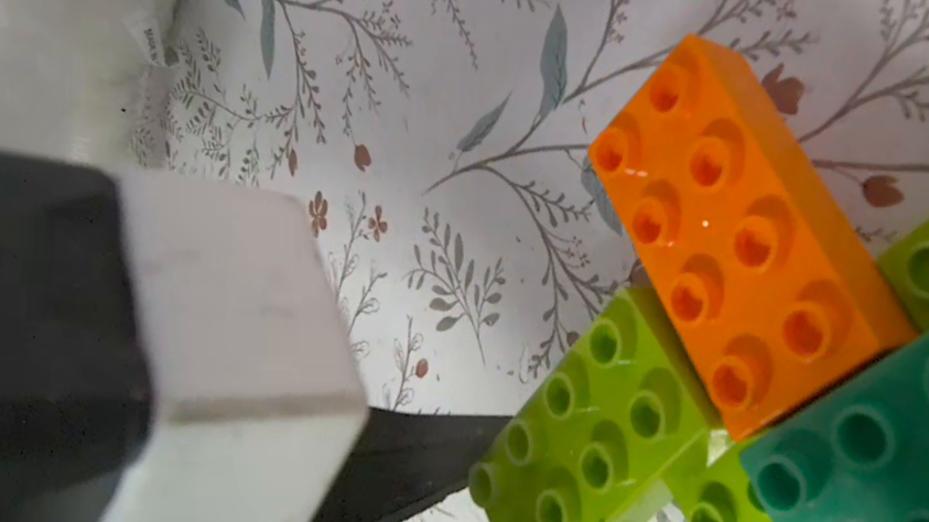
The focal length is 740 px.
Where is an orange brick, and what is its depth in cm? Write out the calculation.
Location: (756, 259)
Edge pixels: (650, 78), (826, 388)
Size in the image = sqrt((826 - 650)**2 + (388 - 78)**2) = 356 px
True size ~ 6.0 cm
Distance from the camera = focal length * true size / size in the image = 740 * 6.0 / 356 = 12.5 cm
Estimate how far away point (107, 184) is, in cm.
7.2
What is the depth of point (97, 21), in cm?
36.1
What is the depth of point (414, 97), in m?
0.262
